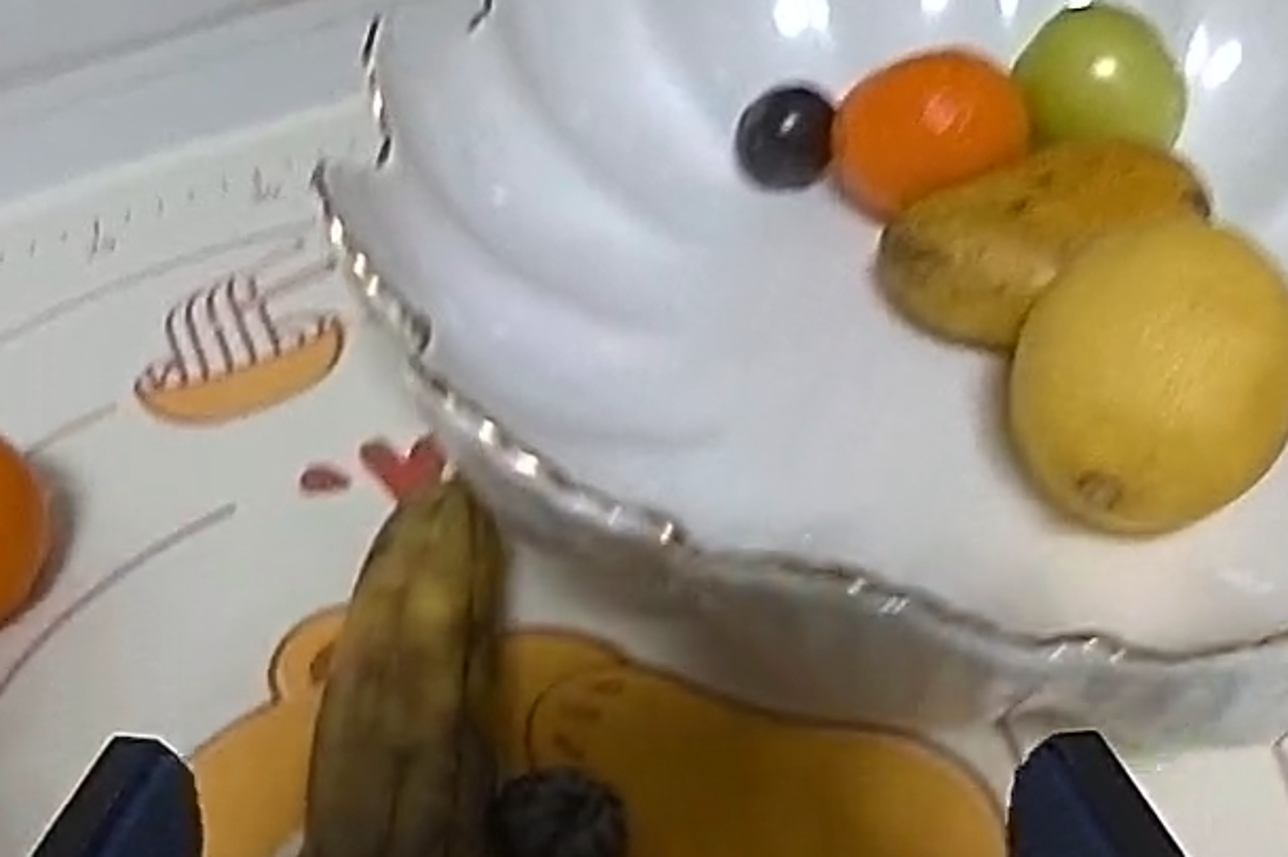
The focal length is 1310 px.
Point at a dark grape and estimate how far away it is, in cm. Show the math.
Position in the image: (562, 830)
Opposite edges: (488, 832), (628, 832)
Apparent size = 628 - 488 = 140 px
Real size ≈ 2.1 cm
Depth = focal length × real size / apparent size = 1310 × 2.1 / 140 = 19.6 cm
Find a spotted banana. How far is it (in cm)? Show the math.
Position in the image: (410, 739)
Opposite edges: (308, 751), (496, 776)
Apparent size = √((496 - 308)² + (776 - 751)²) = 190 px
Real size ≈ 3.0 cm
Depth = focal length × real size / apparent size = 1310 × 3.0 / 190 = 20.7 cm
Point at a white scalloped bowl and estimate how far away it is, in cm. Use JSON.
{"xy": [623, 302], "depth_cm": 29.2}
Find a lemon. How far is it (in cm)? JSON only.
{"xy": [1153, 372], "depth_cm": 20.6}
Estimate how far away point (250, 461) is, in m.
0.277
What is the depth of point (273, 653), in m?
0.237
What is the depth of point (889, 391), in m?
0.271
